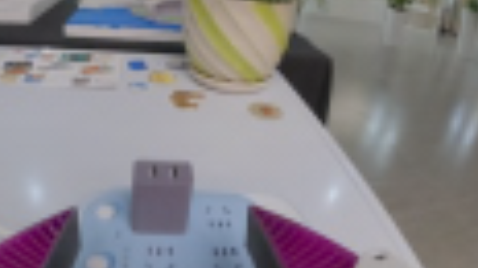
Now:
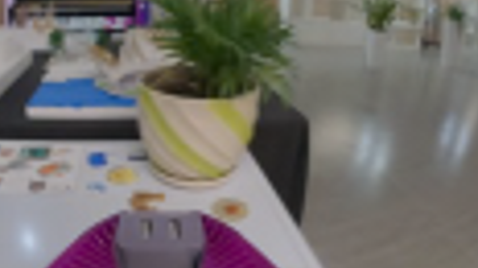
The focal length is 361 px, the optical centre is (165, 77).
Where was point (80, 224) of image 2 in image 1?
[124, 110]
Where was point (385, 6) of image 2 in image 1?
out of view
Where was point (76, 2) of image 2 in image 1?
out of view
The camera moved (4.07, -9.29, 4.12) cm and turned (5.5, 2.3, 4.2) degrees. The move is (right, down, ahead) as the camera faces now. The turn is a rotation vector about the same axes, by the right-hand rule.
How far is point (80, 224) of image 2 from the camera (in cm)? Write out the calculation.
Same point in image 1: (124, 110)
Lens distortion: too large to triangulate
Depth ≈ 42.2 cm
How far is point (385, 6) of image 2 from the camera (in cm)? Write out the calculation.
Same point in image 1: out of view, so can't triangulate
Depth ≈ 409.4 cm
